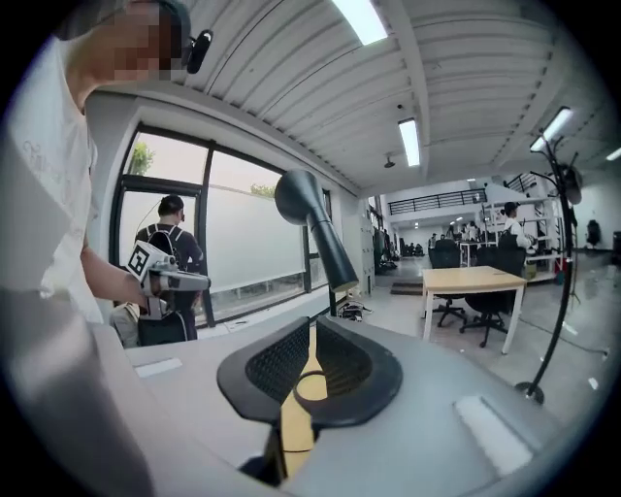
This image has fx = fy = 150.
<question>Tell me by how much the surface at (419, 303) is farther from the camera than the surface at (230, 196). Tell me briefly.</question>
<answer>Around 0.55 metres deeper.</answer>
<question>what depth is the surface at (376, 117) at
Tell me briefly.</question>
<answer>Around 1.55 metres.</answer>
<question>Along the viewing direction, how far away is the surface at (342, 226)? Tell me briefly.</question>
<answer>3.22 metres or so.</answer>
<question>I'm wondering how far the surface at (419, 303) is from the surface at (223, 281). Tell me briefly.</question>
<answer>3.30 metres</answer>
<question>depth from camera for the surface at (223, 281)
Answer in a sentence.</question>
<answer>That's 1.65 metres.</answer>
